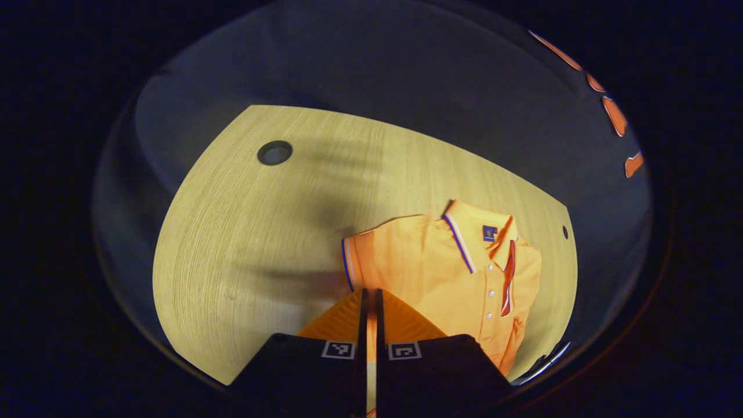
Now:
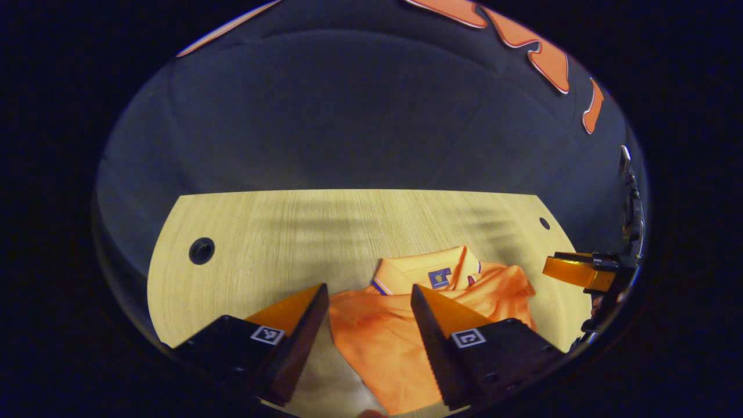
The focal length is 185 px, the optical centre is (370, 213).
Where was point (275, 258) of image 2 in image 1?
[360, 172]
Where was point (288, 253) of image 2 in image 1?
[373, 171]
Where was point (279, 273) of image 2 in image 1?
[362, 185]
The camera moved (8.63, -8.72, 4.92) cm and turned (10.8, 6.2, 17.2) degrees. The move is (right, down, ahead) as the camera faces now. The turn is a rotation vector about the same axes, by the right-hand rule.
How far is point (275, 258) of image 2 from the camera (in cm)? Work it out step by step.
Match in image 1: (360, 172)
Lens distortion: too large to triangulate
Depth by eye: about 25.7 cm
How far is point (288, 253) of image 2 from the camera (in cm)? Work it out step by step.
Match in image 1: (373, 171)
Lens distortion: too large to triangulate
Depth by eye: about 26.6 cm
